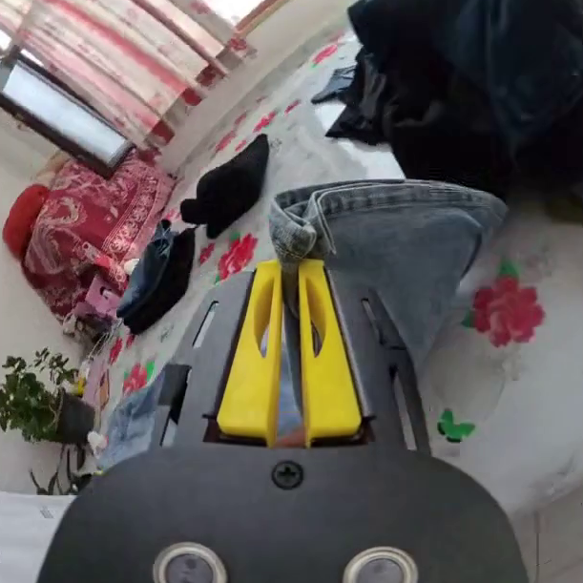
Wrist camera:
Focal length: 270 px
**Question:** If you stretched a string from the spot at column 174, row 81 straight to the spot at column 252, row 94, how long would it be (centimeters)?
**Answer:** roughly 66.4 cm

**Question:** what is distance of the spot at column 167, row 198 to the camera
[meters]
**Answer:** roughly 2.026 m

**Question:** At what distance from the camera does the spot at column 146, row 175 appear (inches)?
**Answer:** roughly 77.8 in

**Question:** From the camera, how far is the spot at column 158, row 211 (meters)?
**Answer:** roughly 1.924 m

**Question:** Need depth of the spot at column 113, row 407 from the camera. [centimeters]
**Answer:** roughly 100.6 cm

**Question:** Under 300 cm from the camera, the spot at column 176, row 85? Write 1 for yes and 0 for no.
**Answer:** 1

